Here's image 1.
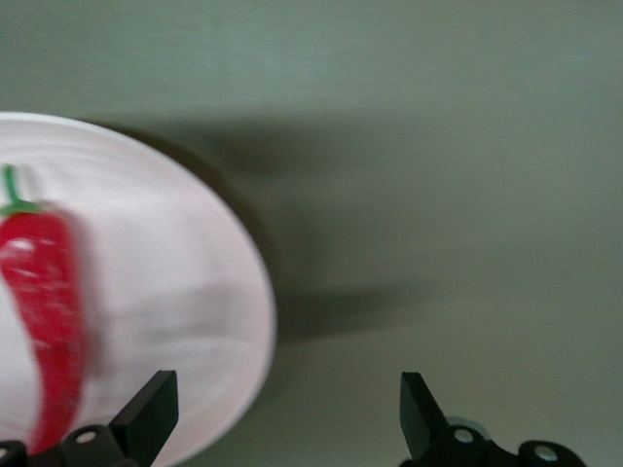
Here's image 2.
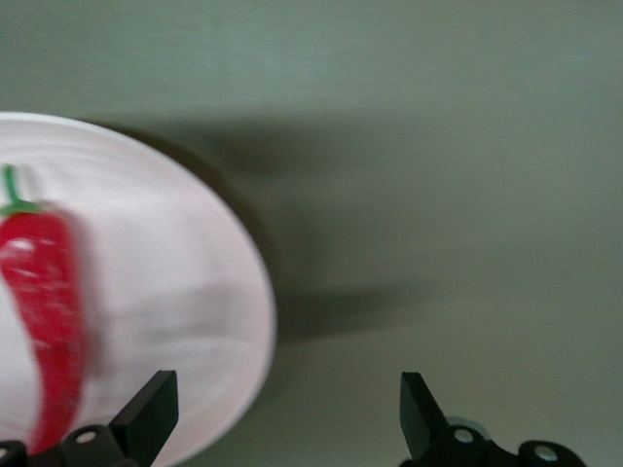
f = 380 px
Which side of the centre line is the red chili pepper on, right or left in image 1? left
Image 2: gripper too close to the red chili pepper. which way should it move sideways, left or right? right
